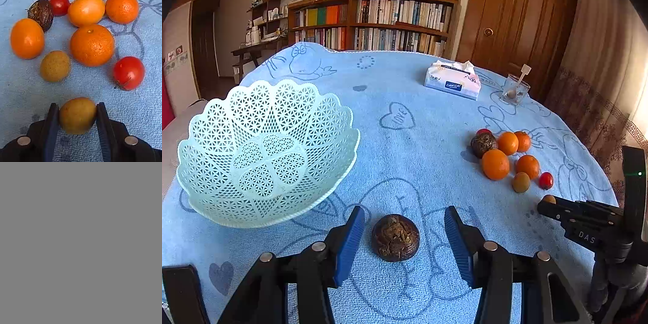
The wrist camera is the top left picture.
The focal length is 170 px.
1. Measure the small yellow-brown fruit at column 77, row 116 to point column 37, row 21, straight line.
0.116 m.
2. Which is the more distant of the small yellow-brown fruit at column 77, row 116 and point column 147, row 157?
The small yellow-brown fruit at column 77, row 116.
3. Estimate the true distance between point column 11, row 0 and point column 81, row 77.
0.194 m.
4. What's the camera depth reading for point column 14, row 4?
0.238 m.
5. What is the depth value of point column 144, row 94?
0.139 m.
